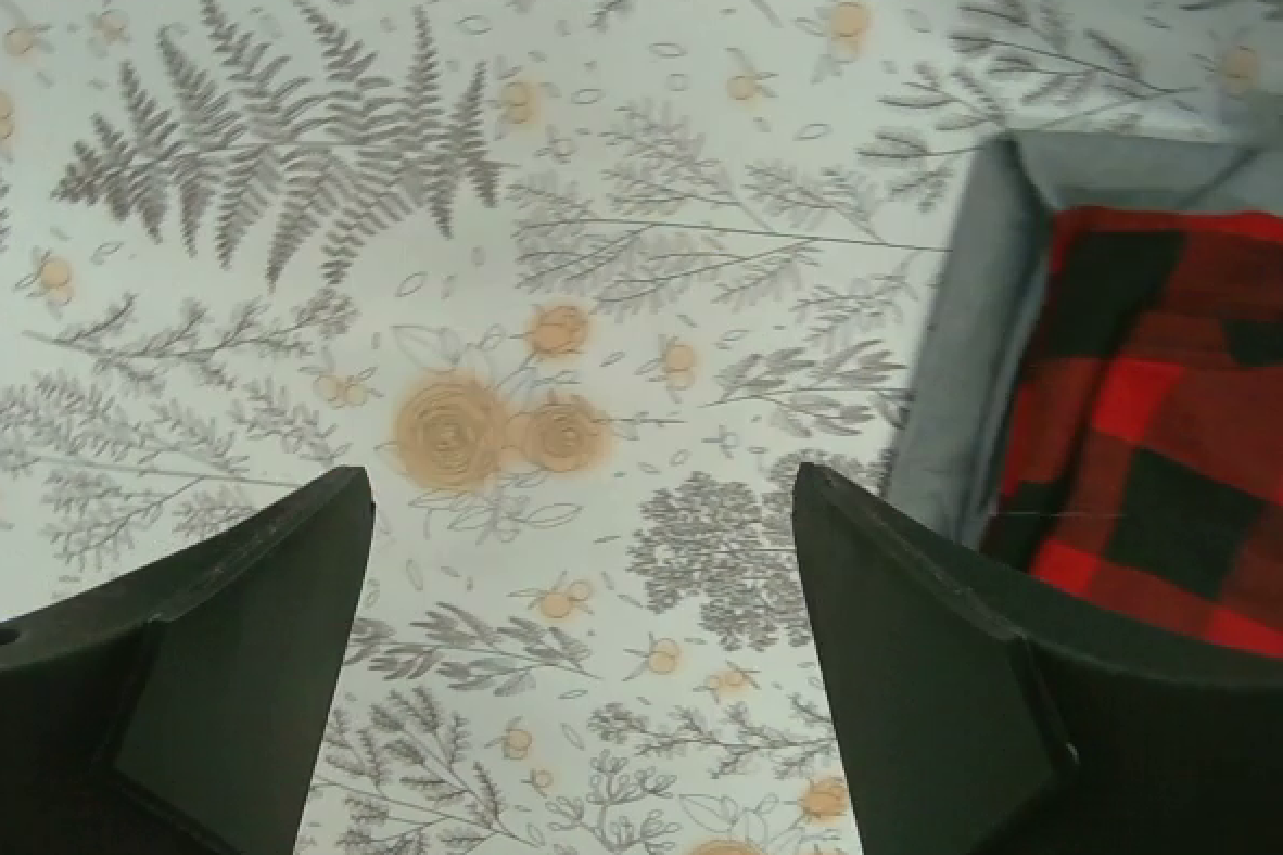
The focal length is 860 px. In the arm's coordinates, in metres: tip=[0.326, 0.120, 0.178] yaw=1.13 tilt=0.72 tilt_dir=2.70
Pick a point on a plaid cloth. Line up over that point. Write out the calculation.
Plaid cloth: at (1140, 498)
Spot straight below the gripper: (588, 361)
Error right in the image ~ 0.171 m
Error up in the image ~ -0.035 m
Image right, in the arm's axes = (cos(yaw), sin(yaw)) = (cos(1.13), sin(1.13)) = (0.427, 0.904)
Image up, in the arm's axes = (-sin(yaw), cos(yaw)) = (-0.904, 0.427)
Move = error right * image right + error up * image up = 0.171 * (0.427, 0.904) + (-0.035) * (-0.904, 0.427) = (0.105, 0.140) m
Goal = tip + move = (0.326, 0.120) + (0.105, 0.140) = (0.431, 0.260) m
Length of the move = sqrt(0.105**2 + 0.140**2) = 0.175 m
Lined up already (within 0.02 m)? 0.175 >= 0.02, so no
